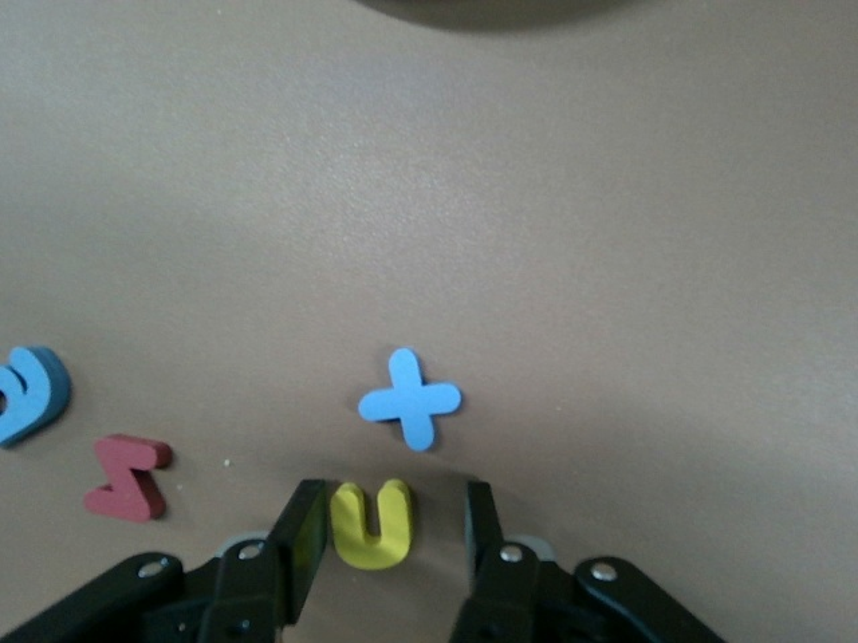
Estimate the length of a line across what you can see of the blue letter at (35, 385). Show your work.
Physical size ≈ 2.6 cm
Opposite edges: (35, 347), (35, 430)
Size in pixels = 430 − 347 = 83 px
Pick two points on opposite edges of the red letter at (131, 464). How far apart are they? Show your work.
Physical size ≈ 2.5 cm
Opposite edges: (122, 518), (136, 436)
Size in pixels = √((136 − 122)² + (518 − 436)²) = 83 px
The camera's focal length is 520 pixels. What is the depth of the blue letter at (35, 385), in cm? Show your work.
Distance = focal length × physical size / size in pixels = 520 × 2.6 / 83 = 16.3 cm
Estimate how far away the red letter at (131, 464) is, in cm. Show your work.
Distance = focal length × physical size / size in pixels = 520 × 2.5 / 83 = 15.7 cm
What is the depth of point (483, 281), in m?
0.158
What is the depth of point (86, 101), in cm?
16.8
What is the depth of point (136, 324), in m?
0.166
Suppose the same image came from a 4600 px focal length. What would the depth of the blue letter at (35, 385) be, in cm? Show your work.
Distance = focal length × physical size / size in pixels = 4600 × 2.6 / 83 = 144.1 cm
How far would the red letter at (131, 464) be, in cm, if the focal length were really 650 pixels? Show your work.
Distance = focal length × physical size / size in pixels = 650 × 2.5 / 83 = 19.6 cm
